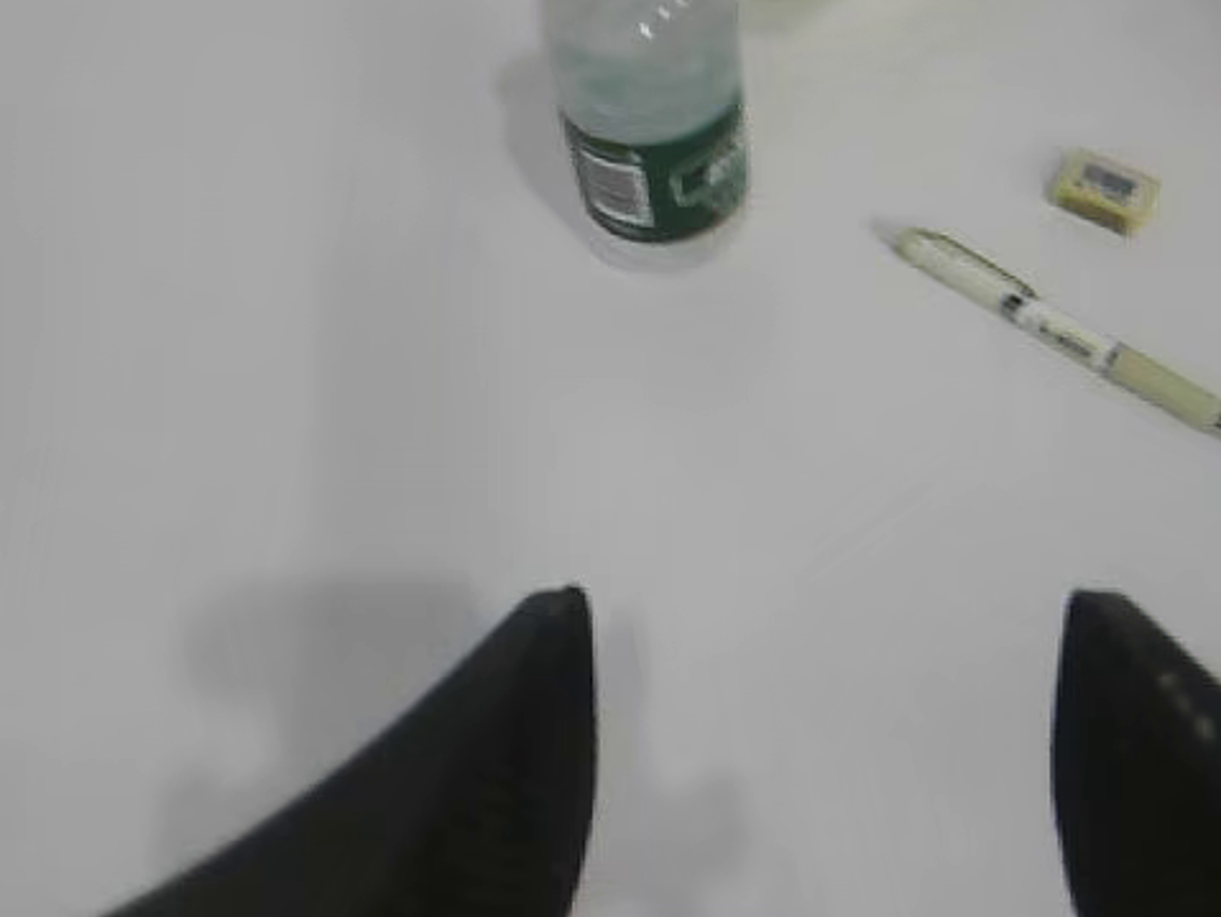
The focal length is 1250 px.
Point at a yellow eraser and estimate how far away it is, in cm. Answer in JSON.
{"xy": [1097, 187], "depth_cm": 44.7}
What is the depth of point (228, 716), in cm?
36.8
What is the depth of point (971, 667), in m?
0.370
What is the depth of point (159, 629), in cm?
38.2
